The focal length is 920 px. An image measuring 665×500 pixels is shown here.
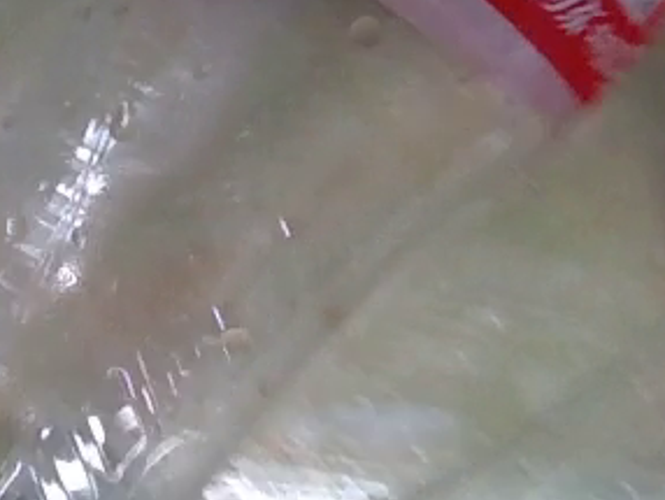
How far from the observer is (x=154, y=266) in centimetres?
14.8

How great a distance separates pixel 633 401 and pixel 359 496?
0.050m

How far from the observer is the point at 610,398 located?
167 millimetres

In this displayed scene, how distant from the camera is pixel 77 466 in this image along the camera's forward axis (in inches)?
6.18

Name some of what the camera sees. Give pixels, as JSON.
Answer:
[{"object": "clear Coca-Cola bottle", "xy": [254, 259]}]

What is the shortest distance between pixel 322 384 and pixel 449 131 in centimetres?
4.8

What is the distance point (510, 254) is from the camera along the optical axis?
0.513 feet

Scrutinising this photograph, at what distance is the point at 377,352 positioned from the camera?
15.8 centimetres

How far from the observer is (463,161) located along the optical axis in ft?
0.494

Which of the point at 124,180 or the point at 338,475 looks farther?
the point at 338,475

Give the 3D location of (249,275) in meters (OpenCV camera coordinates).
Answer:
(-0.014, 0.004, 0.151)

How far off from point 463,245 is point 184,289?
4.7 cm

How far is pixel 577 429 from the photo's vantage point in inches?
6.60

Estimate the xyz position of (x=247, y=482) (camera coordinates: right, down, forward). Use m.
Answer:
(-0.015, 0.040, 0.162)

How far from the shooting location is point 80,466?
15.7 cm

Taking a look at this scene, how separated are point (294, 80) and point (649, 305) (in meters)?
0.072

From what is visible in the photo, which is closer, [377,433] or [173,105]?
[173,105]
